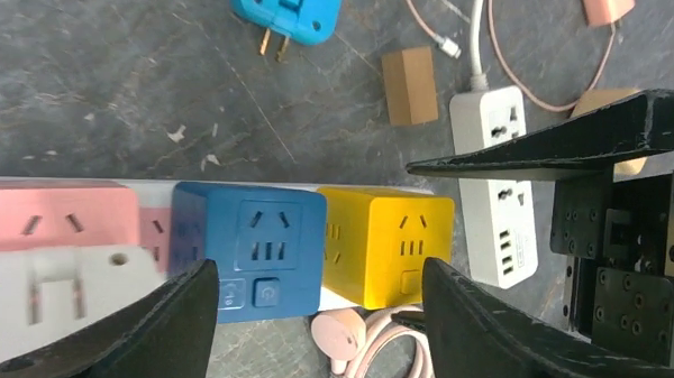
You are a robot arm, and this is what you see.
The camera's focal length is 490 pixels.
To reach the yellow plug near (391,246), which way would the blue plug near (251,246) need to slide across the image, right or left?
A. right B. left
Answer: A
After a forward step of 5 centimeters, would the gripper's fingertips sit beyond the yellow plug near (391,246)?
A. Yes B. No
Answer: B
